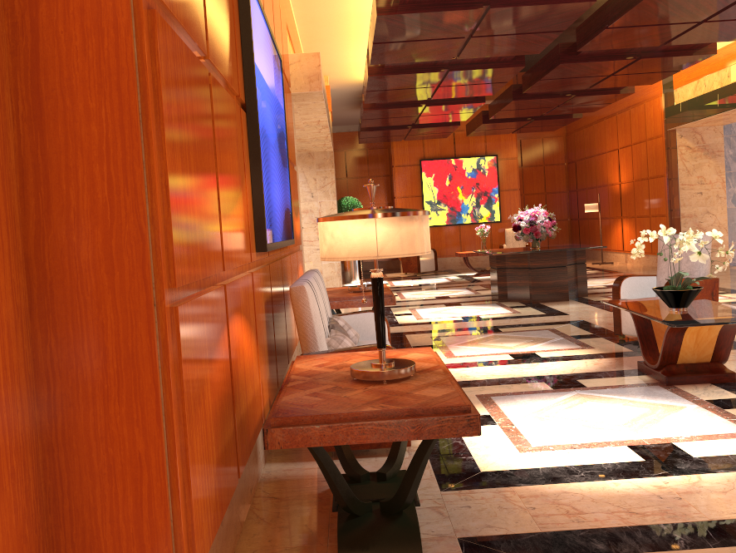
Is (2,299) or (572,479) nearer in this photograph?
(2,299)

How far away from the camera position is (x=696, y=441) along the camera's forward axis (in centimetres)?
387

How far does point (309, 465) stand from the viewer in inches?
152

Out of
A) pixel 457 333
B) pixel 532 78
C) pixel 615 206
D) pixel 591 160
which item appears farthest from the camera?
pixel 591 160

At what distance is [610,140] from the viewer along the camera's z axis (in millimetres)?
17617

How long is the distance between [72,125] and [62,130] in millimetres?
29

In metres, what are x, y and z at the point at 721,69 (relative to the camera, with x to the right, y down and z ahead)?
(5.94, -3.48, 12.42)

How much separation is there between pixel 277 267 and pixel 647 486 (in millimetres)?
2600

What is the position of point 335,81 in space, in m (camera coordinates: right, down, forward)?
(-0.66, -3.90, 14.58)

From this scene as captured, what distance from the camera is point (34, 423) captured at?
1906 mm

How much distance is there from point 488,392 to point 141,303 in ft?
12.1

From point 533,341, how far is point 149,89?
591 cm

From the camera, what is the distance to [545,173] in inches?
833

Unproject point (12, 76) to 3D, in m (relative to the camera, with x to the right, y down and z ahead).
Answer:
(-0.92, -0.52, 1.87)

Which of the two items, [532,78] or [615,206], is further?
[615,206]

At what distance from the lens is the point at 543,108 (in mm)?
14163

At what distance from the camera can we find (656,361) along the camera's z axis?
548 cm

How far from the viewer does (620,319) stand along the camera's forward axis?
7030mm

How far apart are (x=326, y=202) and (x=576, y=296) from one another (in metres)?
5.37

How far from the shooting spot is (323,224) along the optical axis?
287cm

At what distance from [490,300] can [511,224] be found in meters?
8.25

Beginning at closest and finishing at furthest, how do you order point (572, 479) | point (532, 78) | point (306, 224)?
point (572, 479)
point (532, 78)
point (306, 224)

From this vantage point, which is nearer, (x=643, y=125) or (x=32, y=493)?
(x=32, y=493)
